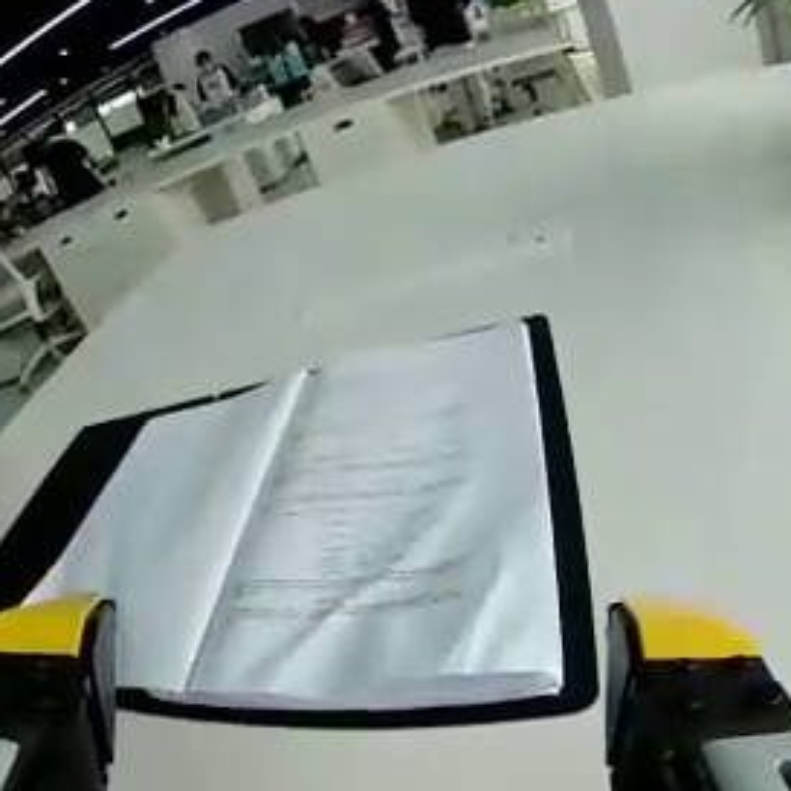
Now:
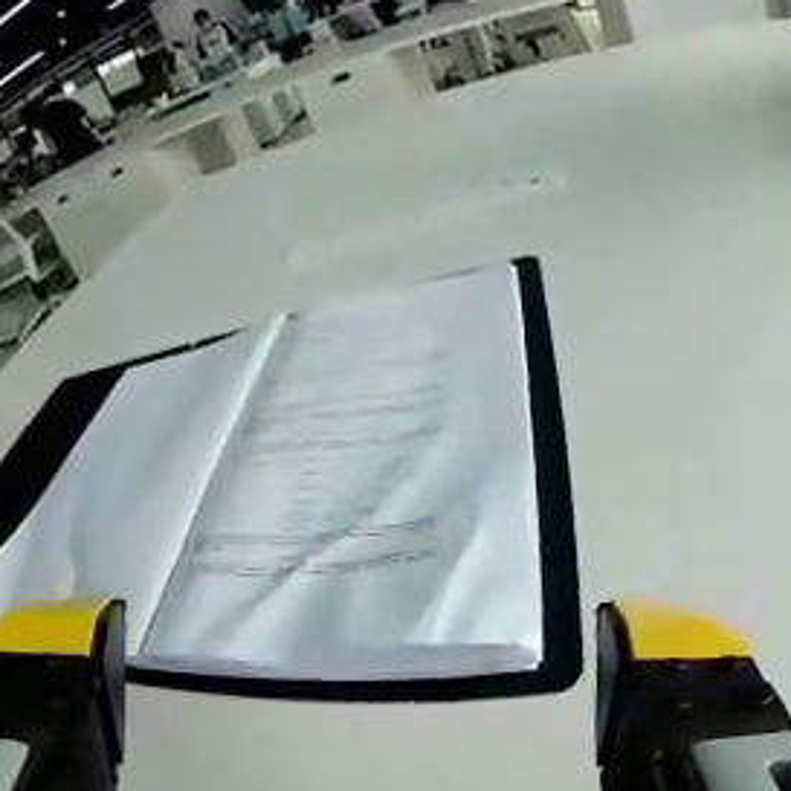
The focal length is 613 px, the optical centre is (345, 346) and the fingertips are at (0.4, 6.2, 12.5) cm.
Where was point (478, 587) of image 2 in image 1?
[503, 623]
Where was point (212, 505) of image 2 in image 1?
[247, 553]
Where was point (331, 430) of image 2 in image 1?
[357, 481]
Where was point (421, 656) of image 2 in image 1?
[453, 685]
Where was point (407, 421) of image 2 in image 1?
[429, 473]
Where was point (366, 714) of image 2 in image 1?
[400, 739]
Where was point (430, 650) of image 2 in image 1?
[461, 680]
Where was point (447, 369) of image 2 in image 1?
[465, 423]
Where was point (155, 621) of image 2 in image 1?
[198, 660]
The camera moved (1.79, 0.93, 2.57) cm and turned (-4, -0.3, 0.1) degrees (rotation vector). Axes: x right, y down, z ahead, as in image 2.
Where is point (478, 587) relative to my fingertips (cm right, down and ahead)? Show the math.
In image 1: (503, 623)
Lens distortion: too large to triangulate
Depth ≈ 22.1 cm
Right of the camera ≈ 5.1 cm
Down from the camera ≈ 9.4 cm
From the fingertips = (right, down, depth) - fingertips = (5.1, 9.4, 22.1) - (0.4, 6.2, 12.5) = (4.7, 3.2, 9.6) cm
Between the fingers? no
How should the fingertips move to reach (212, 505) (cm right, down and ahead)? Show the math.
In image 1: (247, 553)
Lens distortion: small
Corrected for the turn = (247, 553) rotated by (4, 0.3, -0.1) degrees = (253, 506)
Disparity in x = 253 - 212 = 41 px
Pixels from centre = 253 - 345 = -92 px
Depth = (focal length * move right - pixels from centre * move ahead) / disparity = (613 * 1.79 - (-92) * 2.57) / 41 = (1097.27 - (-236.44)) / 41 = 1333.71 / 41 = 32.5 cm
Right of the camera ≈ -7.4 cm
Down from the camera ≈ 8.8 cm
From the fingertips = (right, down, depth) - fingertips = (-7.4, 8.8, 32.5) - (0.4, 6.2, 12.5) = (-7.8, 2.6, 20.0) cm
Between the fingers? no
